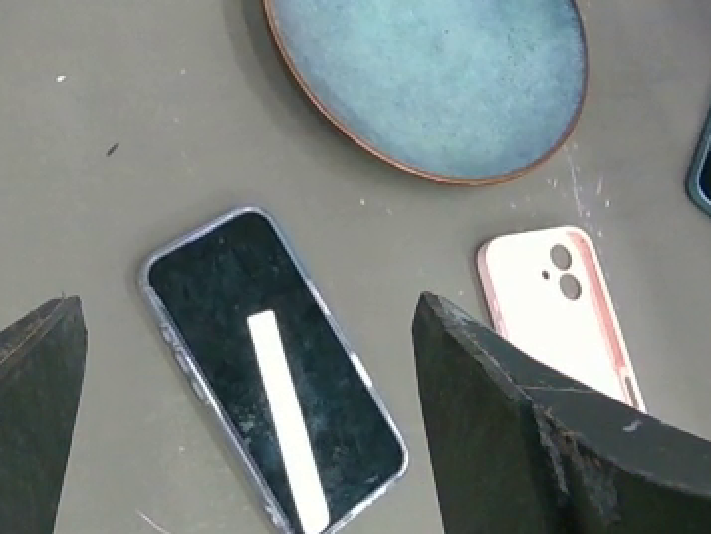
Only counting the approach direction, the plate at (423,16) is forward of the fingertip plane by 30.3 centimetres.
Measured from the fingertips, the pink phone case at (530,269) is 33.3 centimetres away.
